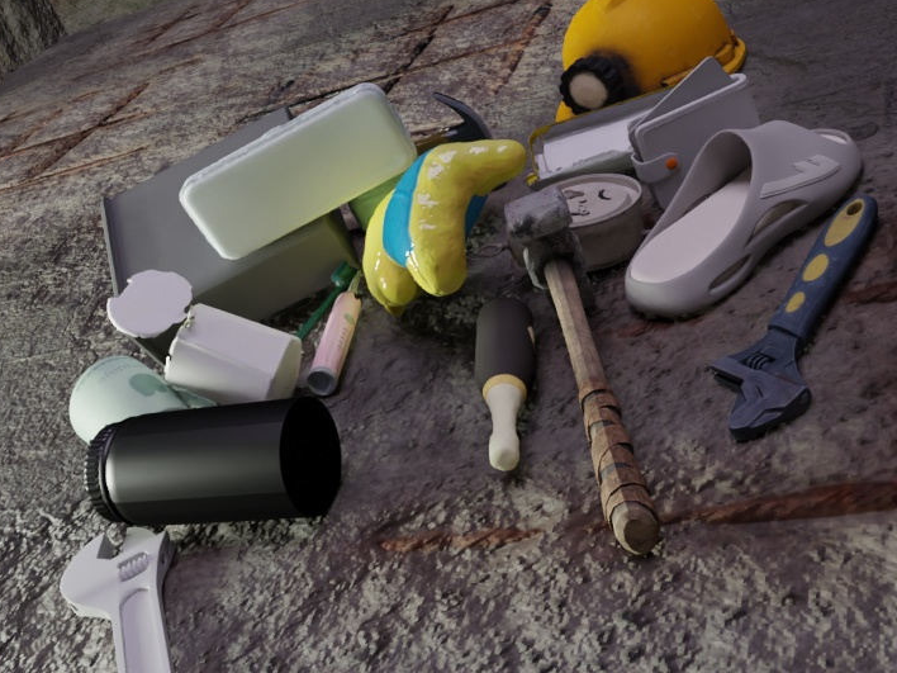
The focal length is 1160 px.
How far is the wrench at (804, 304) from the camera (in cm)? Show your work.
Opposite edges: (876, 202), (729, 385)
Physical size parallel to the image plane ≈ 16.6 cm
Size in the image = √((876 − 729)² + (385 − 202)²) = 235 px
Distance from the camera = focal length × physical size / size in the image = 1160 × 16.6 / 235 = 81.9 cm
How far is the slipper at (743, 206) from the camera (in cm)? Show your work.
Opposite edges: (631, 308), (840, 130)
Physical size parallel to the image plane ≈ 22.2 cm
Size in the image = √((840 − 631)² + (308 − 130)²) = 275 px
Distance from the camera = focal length × physical size / size in the image = 1160 × 22.2 / 275 = 93.6 cm
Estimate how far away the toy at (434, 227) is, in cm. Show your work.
Opposite edges: (488, 139), (395, 315)
Physical size parallel to the image plane ≈ 16.9 cm
Size in the image = √((488 − 395)² + (315 − 139)²) = 199 px
Distance from the camera = focal length × physical size / size in the image = 1160 × 16.9 / 199 = 98.5 cm
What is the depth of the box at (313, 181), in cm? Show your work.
Opposite edges: (196, 226), (400, 118)
Physical size parallel to the image plane ≈ 21.5 cm
Size in the image = √((400 − 196)² + (226 − 118)²) = 231 px
Distance from the camera = focal length × physical size / size in the image = 1160 × 21.5 / 231 = 108.0 cm
